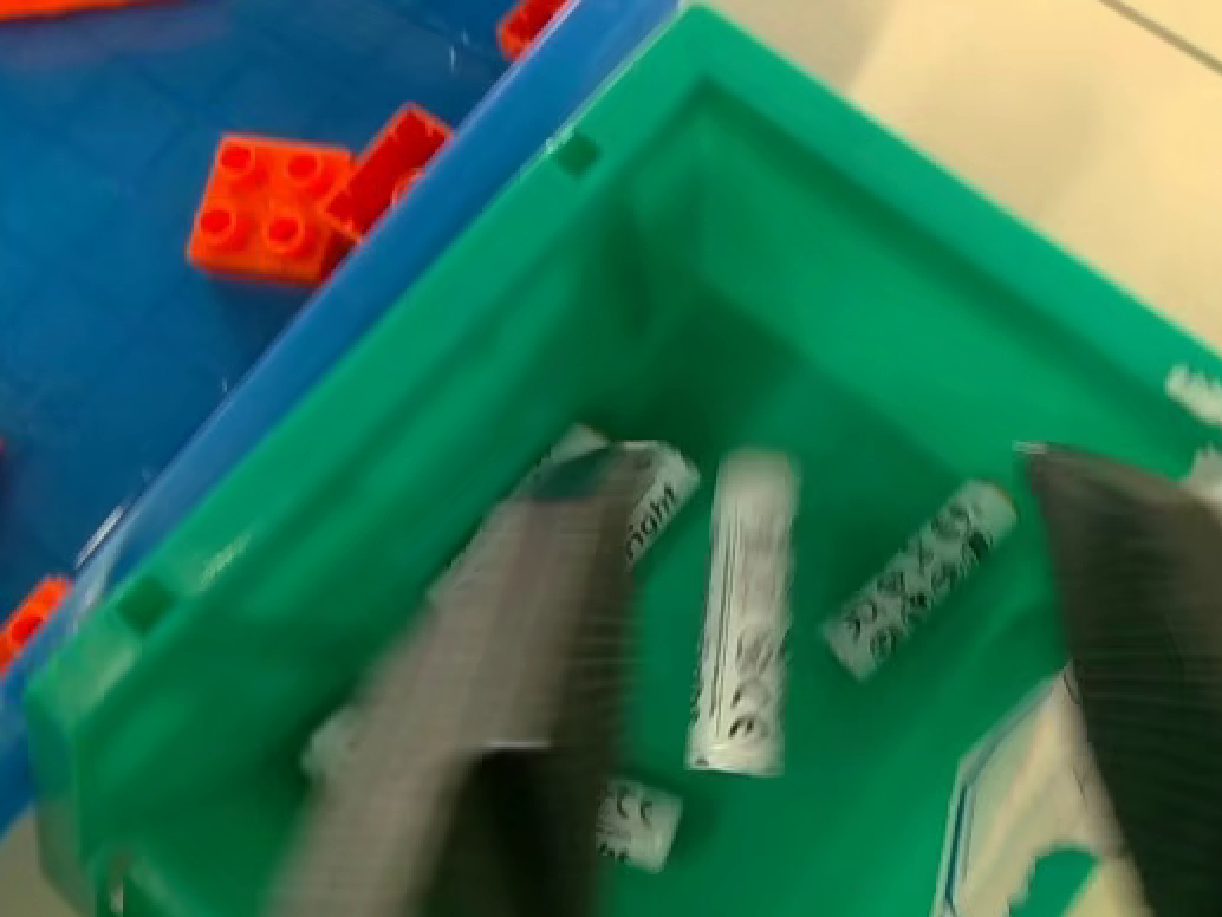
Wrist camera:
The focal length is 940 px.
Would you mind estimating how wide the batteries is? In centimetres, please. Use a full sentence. Edge to edge, the batteries span 1.6 cm.
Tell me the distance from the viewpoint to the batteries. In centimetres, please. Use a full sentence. As far as I can tell, the batteries are 16.8 cm from the camera.
